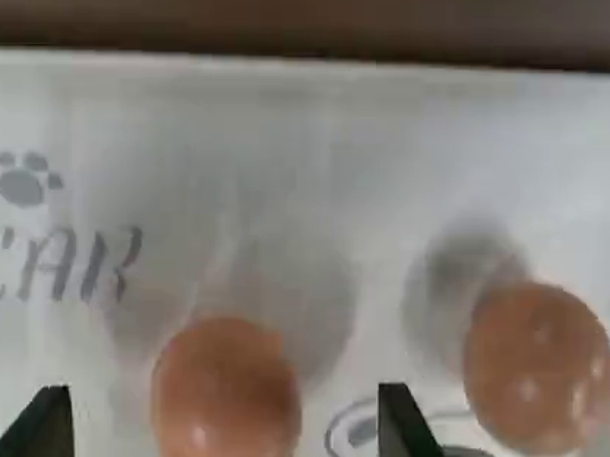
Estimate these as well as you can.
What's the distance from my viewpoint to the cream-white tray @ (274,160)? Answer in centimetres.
Maybe 15.5 cm.

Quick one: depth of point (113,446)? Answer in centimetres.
Depth: 18.5 cm.

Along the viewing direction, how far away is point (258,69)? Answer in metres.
Roughly 0.136 m from the viewpoint.

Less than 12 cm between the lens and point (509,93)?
No.

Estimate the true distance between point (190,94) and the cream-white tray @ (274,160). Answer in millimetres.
They're about 29 mm apart.

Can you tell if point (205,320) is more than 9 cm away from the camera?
Yes.

